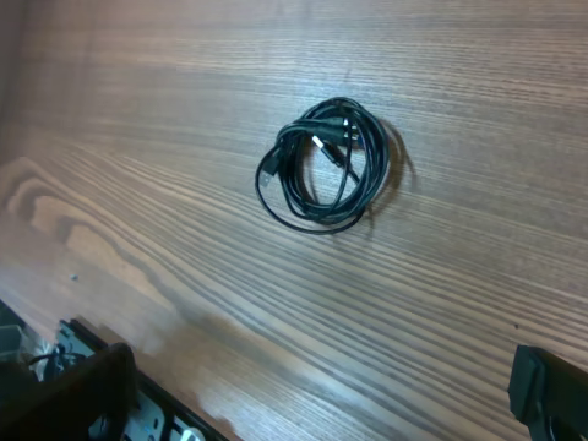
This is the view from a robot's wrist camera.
range to the point at (353, 188): 33.1 cm
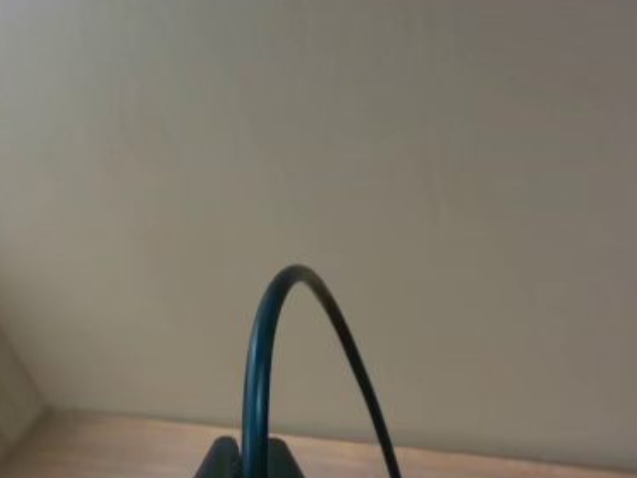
range to the point at (282, 248): 68.6 cm
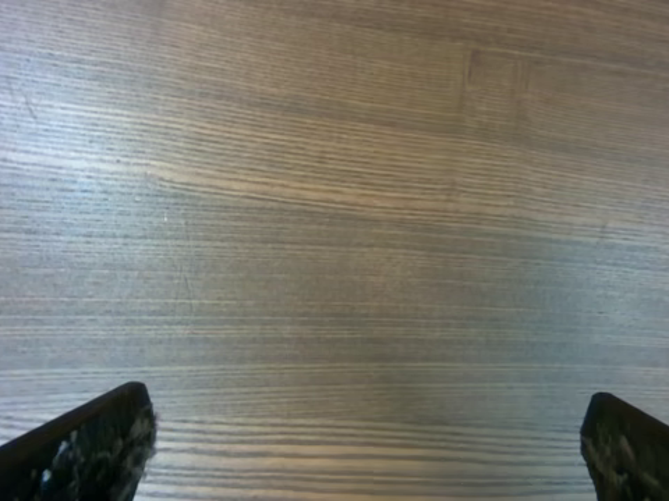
range to the point at (442, 138): 25.3 cm
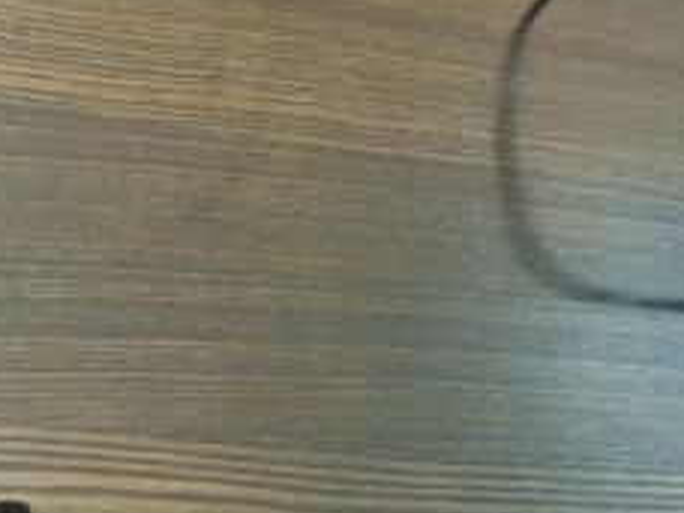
range to the point at (682, 295): 45.0 cm
